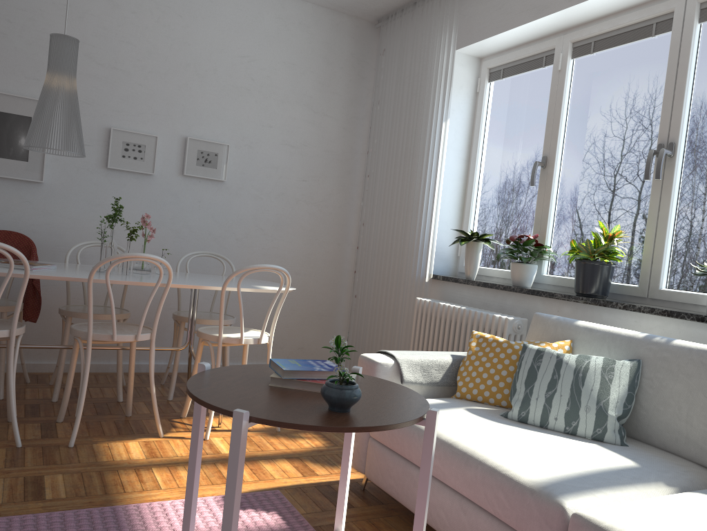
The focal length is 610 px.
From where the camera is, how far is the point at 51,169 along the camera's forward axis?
13.2 feet

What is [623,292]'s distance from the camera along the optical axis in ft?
10.1

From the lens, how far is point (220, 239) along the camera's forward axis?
4.60m

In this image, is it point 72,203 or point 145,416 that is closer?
point 145,416

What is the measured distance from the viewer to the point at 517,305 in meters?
3.43

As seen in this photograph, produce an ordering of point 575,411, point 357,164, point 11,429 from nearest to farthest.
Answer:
point 575,411
point 11,429
point 357,164

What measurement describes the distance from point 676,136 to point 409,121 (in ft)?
6.33

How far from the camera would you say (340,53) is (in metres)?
4.92

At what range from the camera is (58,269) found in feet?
10.5

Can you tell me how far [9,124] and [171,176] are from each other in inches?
41.1

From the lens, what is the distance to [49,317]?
4103mm

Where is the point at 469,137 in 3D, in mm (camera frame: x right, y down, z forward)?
(802, -962, 4245)

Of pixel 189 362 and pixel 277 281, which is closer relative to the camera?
pixel 189 362

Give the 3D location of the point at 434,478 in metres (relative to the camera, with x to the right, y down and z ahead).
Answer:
(0.29, 0.71, 2.15)

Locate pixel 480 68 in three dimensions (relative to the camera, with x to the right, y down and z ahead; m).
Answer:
(0.88, -1.43, 4.23)

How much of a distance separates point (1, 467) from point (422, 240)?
2.73 metres

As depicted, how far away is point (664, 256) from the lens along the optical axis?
9.55 feet

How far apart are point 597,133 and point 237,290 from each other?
83.3 inches

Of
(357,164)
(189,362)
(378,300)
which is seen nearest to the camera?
(189,362)

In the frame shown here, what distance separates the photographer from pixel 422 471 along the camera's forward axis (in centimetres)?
146

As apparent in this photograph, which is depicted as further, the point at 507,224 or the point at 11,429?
the point at 507,224

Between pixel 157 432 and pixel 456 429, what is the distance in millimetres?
1702

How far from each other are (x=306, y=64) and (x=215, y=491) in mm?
3419
